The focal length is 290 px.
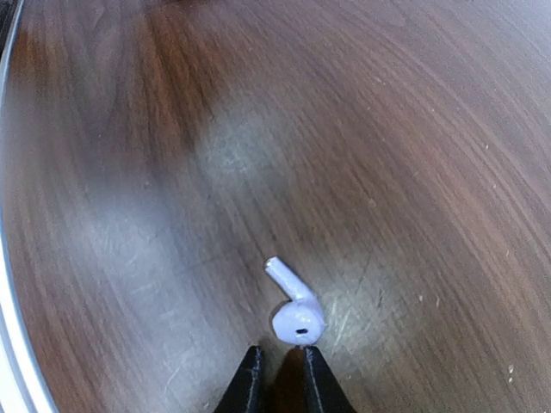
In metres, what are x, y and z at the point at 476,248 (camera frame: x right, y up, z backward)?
(0.087, -0.019, -0.108)

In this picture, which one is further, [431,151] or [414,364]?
[431,151]

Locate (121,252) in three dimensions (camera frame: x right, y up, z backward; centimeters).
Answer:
(-6.4, -1.9, -10.5)

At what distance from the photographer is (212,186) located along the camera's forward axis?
0.115 m

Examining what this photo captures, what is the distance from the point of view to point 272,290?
103mm

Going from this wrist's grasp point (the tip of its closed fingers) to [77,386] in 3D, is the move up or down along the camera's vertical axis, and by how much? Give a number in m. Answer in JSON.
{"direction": "down", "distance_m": 0.022}

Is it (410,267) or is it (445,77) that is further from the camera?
(445,77)

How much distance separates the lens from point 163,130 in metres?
0.124

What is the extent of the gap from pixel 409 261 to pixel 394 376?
4.6cm

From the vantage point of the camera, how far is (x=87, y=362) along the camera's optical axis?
89 mm

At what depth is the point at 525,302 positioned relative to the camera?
0.099 m

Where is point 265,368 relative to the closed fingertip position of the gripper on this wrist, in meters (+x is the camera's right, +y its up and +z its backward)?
(-0.007, -0.004, -0.001)

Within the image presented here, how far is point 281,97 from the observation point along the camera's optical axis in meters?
0.131

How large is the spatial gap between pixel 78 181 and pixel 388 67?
0.169 m

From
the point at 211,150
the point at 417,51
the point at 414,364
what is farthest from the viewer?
the point at 417,51

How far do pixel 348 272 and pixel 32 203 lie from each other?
0.503ft

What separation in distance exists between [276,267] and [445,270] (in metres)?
0.070

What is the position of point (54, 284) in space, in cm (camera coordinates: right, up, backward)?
(-9.9, -3.5, -9.9)

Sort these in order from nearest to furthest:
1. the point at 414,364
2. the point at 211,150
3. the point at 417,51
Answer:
the point at 414,364
the point at 211,150
the point at 417,51

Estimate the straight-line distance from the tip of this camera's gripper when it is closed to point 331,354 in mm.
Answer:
17

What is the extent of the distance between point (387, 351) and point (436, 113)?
0.116 metres

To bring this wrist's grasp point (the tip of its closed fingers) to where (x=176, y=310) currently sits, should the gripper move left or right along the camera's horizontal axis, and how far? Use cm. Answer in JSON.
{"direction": "left", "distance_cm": 4.0}

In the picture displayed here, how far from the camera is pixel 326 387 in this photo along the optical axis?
2.69 inches

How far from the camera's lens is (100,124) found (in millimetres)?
126

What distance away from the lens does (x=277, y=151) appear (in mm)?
121

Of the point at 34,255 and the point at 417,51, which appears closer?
the point at 34,255
